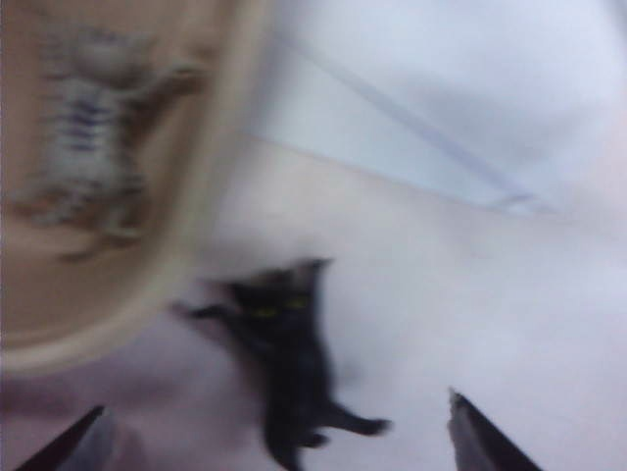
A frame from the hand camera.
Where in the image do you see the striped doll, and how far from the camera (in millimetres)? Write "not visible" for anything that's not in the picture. 92,146, 115 millimetres
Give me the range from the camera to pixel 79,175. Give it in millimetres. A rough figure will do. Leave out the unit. 115
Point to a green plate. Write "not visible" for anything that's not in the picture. not visible
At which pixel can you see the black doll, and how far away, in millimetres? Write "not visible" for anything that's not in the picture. 284,344, 128 millimetres
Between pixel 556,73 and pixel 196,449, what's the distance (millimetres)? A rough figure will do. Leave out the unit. 164
